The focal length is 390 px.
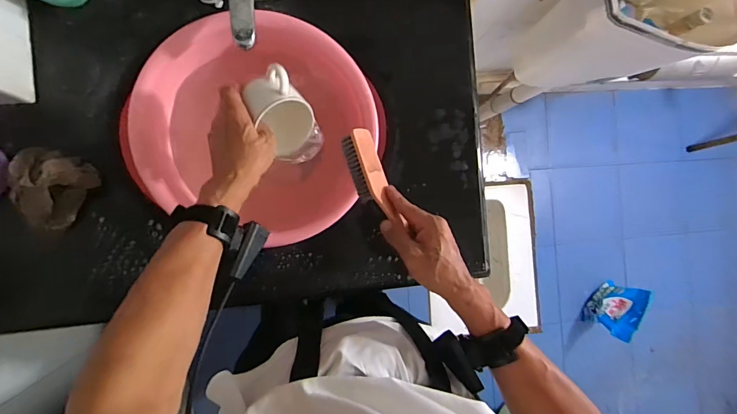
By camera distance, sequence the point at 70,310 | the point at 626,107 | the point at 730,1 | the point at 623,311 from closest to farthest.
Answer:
1. the point at 70,310
2. the point at 730,1
3. the point at 623,311
4. the point at 626,107

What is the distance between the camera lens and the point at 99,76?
0.555 metres

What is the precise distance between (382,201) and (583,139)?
1.296 metres

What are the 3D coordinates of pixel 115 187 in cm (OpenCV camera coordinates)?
(-35.9, -2.7, 56.2)

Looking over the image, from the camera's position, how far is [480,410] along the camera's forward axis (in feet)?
1.207

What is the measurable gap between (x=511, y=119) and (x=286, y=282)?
3.777 feet

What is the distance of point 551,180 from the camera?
4.906 ft

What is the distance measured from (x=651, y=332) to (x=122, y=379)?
1781 mm

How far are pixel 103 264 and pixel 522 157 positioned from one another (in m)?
1.345

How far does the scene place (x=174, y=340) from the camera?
0.355m

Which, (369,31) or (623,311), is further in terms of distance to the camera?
(623,311)

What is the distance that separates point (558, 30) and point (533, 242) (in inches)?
36.91

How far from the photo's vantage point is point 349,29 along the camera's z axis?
0.618 metres

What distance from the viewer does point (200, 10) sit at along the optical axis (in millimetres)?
583

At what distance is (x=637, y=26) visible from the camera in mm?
598

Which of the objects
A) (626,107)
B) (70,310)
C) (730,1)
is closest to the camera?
(70,310)

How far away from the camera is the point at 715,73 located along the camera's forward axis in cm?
92.4

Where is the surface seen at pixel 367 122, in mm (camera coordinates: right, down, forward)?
(-1, -134, 614)

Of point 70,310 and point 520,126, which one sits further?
point 520,126

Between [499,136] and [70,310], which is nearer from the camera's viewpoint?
[70,310]

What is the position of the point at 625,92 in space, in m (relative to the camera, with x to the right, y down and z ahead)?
(0.966, -0.432, 1.452)

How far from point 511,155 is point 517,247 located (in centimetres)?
34.6

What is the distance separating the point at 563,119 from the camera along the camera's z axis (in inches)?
57.62
